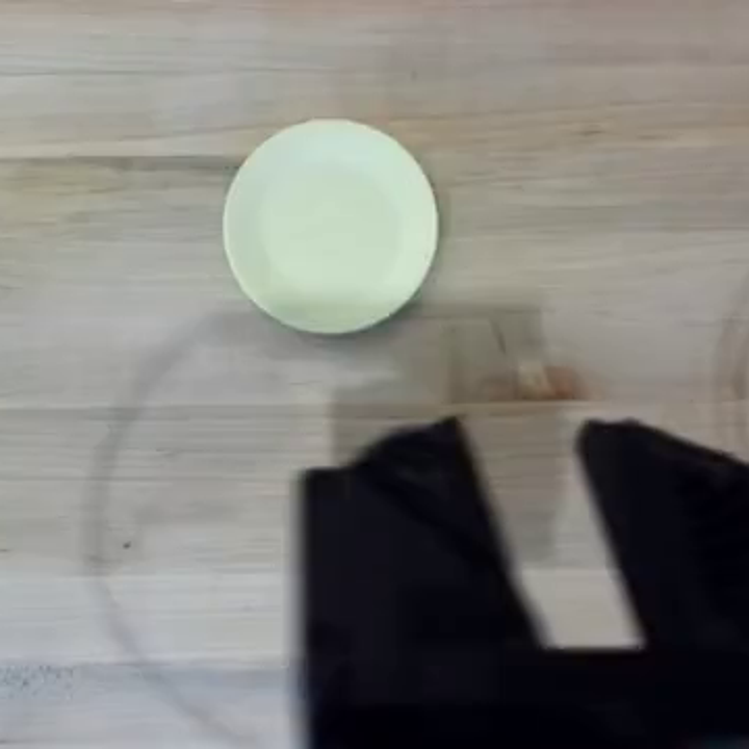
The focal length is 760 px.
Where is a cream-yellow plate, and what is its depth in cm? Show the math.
Location: (329, 221)
Edge pixels: (223, 226), (437, 226)
Span in the image = 437 - 223 = 214 px
Actual span ≈ 11.6 cm
Distance = focal length * actual span / span in the image = 760 * 11.6 / 214 = 41.2 cm
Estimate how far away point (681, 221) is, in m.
0.41
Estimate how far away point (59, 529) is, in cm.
41.4
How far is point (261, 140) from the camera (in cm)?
41.5
